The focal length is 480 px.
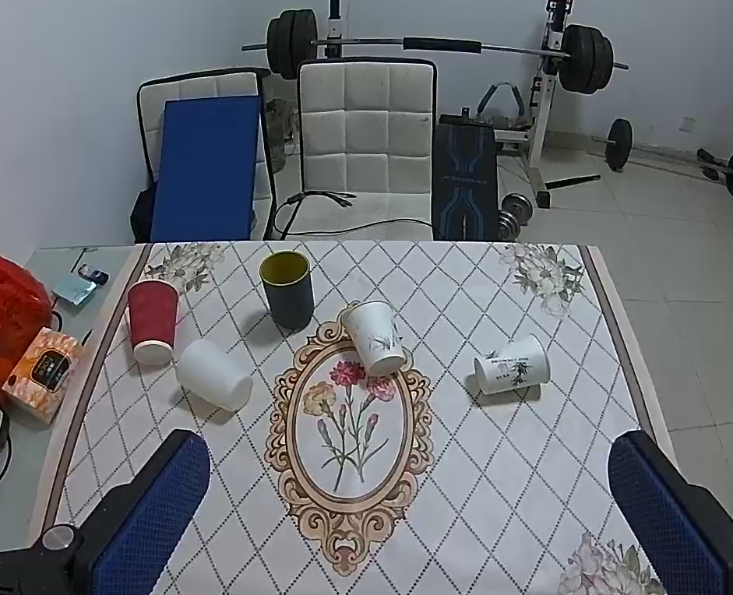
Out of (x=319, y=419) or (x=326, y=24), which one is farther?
(x=326, y=24)

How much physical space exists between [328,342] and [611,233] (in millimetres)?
1848

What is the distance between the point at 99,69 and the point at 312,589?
1329mm

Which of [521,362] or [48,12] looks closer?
[521,362]

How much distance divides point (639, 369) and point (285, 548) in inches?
23.16

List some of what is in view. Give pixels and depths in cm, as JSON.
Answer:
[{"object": "red paper cup", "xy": [152, 320], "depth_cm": 68.8}, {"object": "plain white cup", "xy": [213, 373], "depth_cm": 62.9}, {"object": "dark green cup", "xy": [287, 290], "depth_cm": 68.4}]

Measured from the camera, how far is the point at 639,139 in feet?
8.218

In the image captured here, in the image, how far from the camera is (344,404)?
2.155ft

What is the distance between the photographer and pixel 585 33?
1768 mm

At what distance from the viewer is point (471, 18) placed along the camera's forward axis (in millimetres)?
2070

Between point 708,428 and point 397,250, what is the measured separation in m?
1.350

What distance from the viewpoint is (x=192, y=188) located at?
1.311 metres

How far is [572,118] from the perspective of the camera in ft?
8.064

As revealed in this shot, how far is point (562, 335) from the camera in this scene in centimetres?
72.6

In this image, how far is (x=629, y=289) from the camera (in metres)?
1.811

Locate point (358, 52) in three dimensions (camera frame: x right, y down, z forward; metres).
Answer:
(-0.057, -1.185, 2.108)

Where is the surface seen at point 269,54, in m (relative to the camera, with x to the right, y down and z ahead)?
(-0.448, -1.063, 1.892)

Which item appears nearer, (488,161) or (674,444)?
(674,444)
